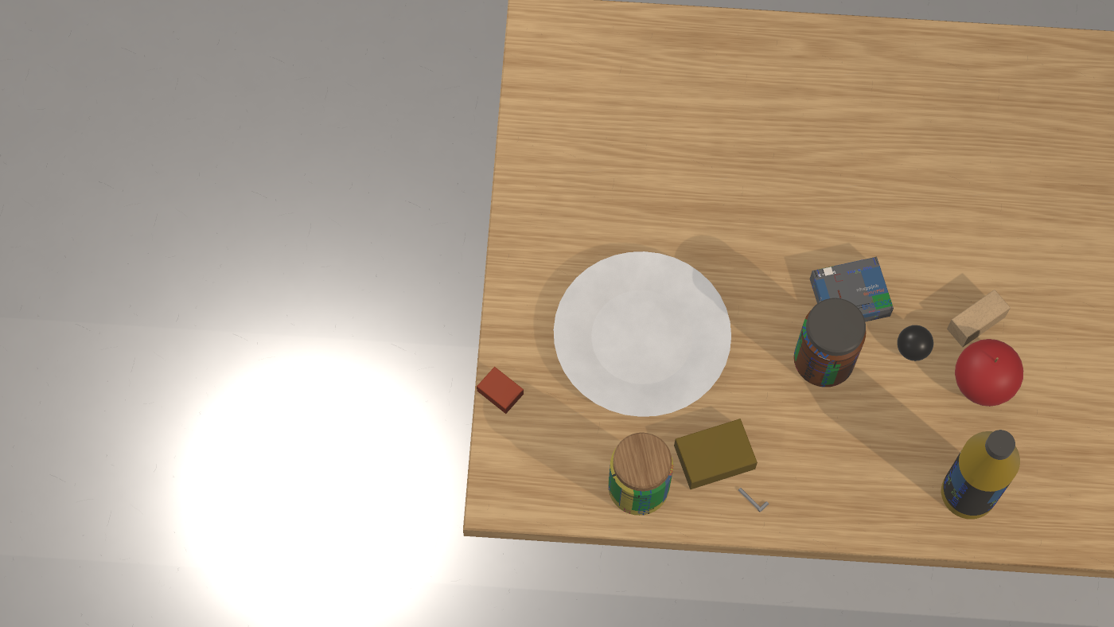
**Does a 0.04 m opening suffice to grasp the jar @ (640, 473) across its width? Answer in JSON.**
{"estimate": false}

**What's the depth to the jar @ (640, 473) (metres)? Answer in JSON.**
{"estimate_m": 2.25}

